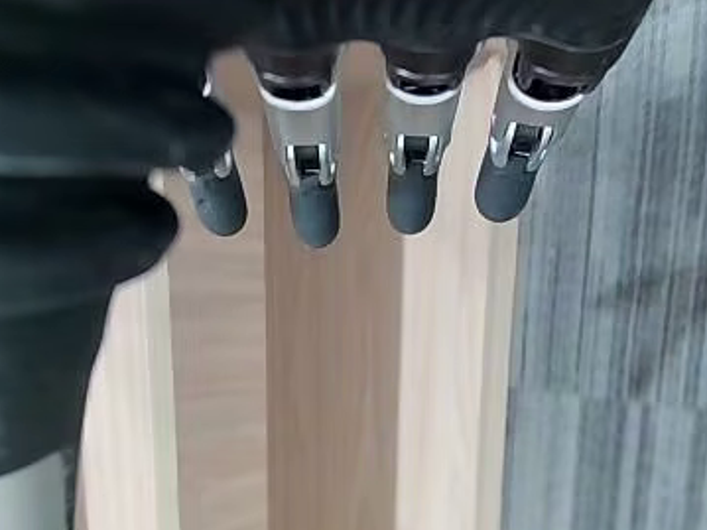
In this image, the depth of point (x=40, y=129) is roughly 4.5 cm.
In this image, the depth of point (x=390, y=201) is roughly 19.6 cm.
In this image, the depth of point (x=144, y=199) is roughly 5.8 cm.
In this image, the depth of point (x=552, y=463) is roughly 67.9 cm.
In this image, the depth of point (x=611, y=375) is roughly 65.2 cm.
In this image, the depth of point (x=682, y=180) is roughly 62.8 cm.
